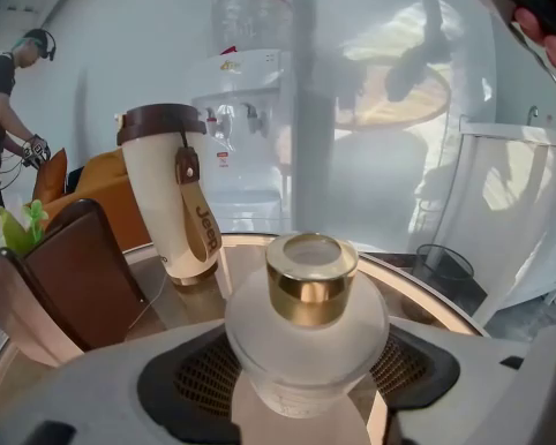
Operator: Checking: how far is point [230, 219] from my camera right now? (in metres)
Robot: 0.506 m
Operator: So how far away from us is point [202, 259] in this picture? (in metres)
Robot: 0.169 m
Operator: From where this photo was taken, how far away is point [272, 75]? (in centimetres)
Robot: 35.8 cm
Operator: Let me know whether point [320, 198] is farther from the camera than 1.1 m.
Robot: No
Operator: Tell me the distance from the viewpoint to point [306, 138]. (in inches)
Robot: 26.9 in
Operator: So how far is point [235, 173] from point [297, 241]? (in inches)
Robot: 18.5 in
